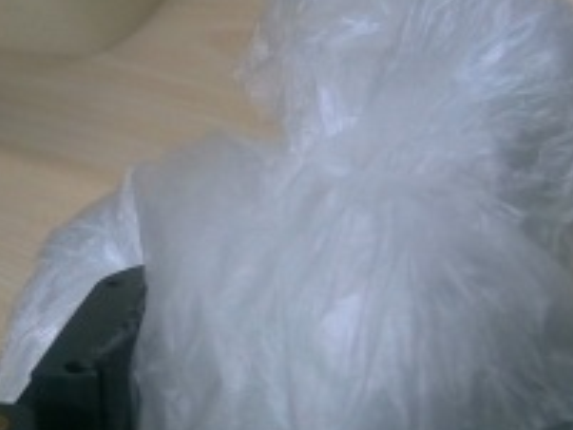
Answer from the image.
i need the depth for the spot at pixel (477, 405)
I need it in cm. About 6.8 centimetres.
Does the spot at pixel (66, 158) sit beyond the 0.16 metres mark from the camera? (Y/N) Y.
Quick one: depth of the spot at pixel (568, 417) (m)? About 0.069 metres.
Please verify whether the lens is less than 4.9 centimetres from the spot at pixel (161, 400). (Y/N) N.
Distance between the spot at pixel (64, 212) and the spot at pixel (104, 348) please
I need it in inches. About 5.6 inches.
